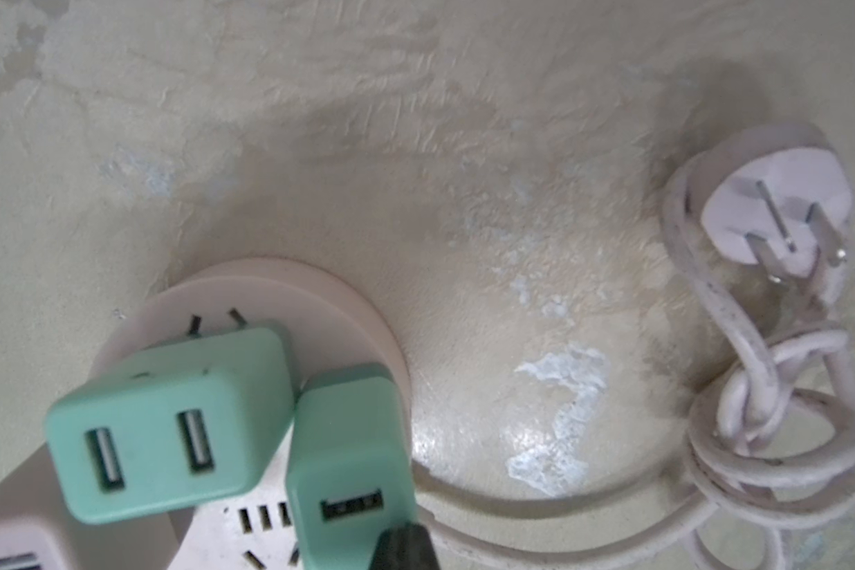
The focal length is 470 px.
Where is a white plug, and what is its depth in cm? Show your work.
Location: (766, 192)
Opposite edges: (744, 130), (799, 276)
Apparent span = √((799 - 744)² + (276 - 130)²) = 156 px
Real span ≈ 4.3 cm
Distance from the camera = focal length · real span / apparent span = 470 · 4.3 / 156 = 13.0 cm
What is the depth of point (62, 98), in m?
0.15
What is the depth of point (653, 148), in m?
0.15
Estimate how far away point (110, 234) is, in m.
0.16
